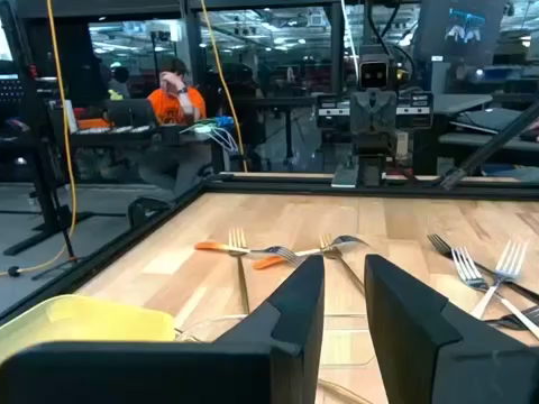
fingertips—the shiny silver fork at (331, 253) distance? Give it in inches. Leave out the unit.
16
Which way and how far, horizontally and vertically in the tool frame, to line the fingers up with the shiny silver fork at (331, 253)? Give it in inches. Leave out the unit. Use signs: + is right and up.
(1, -7)
